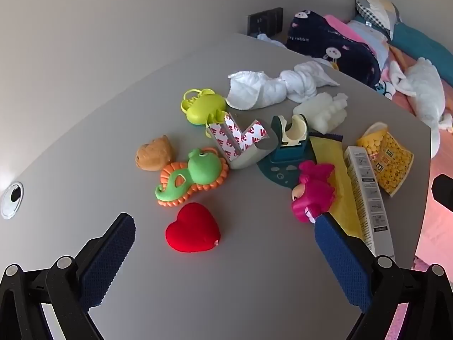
**If objects are stored in an array ordered by image column, with index 0 at the left, which gets the last index: the magenta toy or the red plush heart?**
the magenta toy

**With col = 1 - int(2 * x / width), which index would the magenta toy get, column 0 or column 1?**
column 0

**Hit the yellow snack bag @ column 392, row 161 sideways toward the farthest side edge of the frame. Which way is that, left or right?**
left

